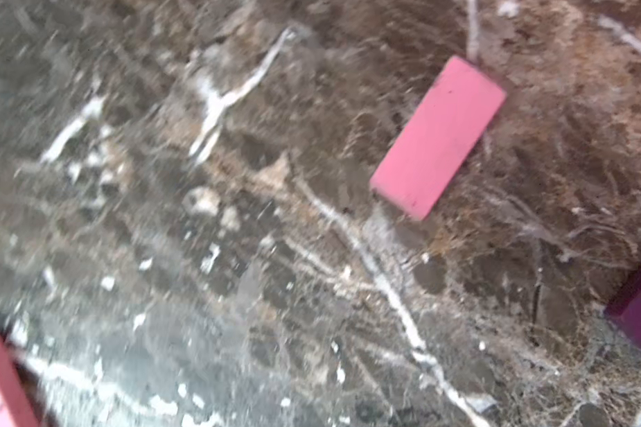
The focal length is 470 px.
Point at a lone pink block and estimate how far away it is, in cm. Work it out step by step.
Location: (437, 135)
Opposite edges: (410, 120), (466, 157)
Size in the image = sqrt((466 - 410)^2 + (157 - 120)^2) = 67 px
True size ≈ 2.8 cm
Depth = focal length * true size / size in the image = 470 * 2.8 / 67 = 19.6 cm
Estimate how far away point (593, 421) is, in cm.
21.7
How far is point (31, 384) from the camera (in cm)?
22.8
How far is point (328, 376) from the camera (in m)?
0.222
